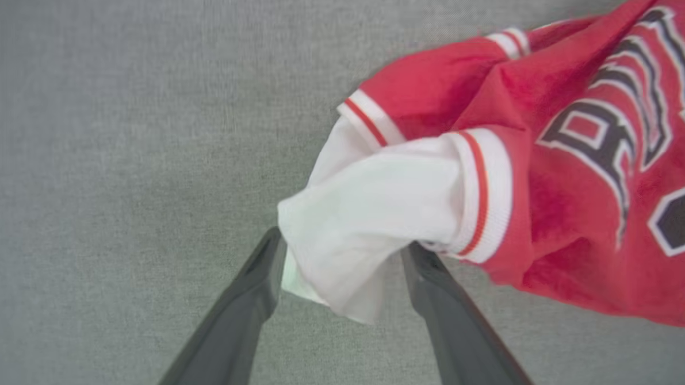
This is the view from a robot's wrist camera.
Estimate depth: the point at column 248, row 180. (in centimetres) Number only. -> 17.2
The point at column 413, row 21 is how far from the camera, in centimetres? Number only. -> 17.5
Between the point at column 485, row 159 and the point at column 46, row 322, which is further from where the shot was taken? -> point at column 46, row 322
